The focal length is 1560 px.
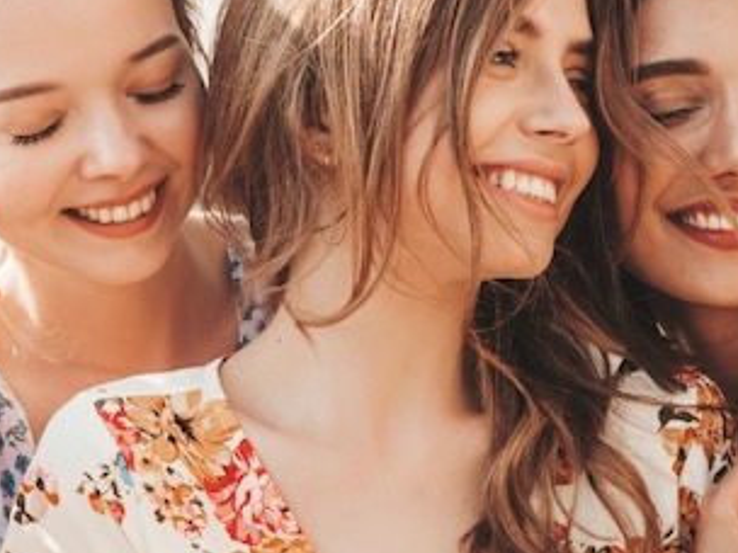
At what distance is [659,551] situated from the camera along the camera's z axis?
2.10 metres

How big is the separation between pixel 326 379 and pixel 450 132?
0.41 metres

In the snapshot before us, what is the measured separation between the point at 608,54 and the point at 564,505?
633 mm

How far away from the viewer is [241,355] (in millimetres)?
2219

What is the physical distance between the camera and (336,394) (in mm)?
2165

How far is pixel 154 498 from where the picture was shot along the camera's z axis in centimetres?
197

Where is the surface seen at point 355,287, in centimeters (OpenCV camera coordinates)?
(-2, 1, 209)

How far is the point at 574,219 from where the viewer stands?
243cm

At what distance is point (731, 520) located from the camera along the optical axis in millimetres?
2011

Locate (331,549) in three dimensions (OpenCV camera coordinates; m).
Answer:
(-0.05, 0.36, 2.04)

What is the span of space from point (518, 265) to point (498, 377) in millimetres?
299

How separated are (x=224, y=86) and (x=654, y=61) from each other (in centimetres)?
62

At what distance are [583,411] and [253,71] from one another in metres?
0.67

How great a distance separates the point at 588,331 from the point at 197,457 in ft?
2.13

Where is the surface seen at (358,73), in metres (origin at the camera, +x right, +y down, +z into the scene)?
(-0.01, -0.26, 2.01)

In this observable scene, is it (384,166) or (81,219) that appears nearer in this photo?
(384,166)

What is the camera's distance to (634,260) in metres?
2.41

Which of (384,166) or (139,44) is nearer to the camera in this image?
(384,166)

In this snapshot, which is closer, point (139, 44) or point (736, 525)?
point (736, 525)

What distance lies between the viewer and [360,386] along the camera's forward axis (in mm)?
2173

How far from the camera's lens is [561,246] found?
7.93 feet
